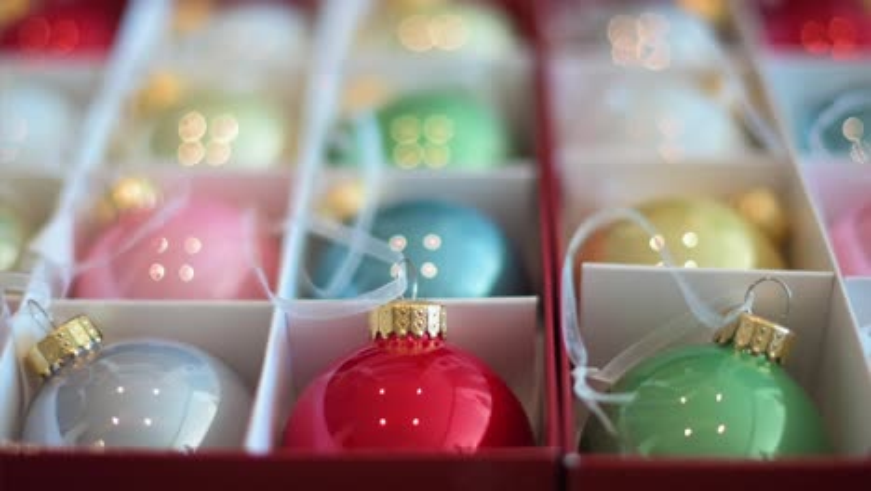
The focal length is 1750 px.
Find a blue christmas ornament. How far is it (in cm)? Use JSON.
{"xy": [434, 253], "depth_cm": 50.2}
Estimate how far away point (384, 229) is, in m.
0.515
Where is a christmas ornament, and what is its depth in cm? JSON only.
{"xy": [408, 393], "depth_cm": 44.8}
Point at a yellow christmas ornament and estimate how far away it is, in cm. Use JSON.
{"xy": [687, 238], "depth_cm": 49.6}
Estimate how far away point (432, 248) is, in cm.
50.3
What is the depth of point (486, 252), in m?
0.508
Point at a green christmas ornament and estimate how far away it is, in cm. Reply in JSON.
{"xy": [713, 402], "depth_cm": 44.1}
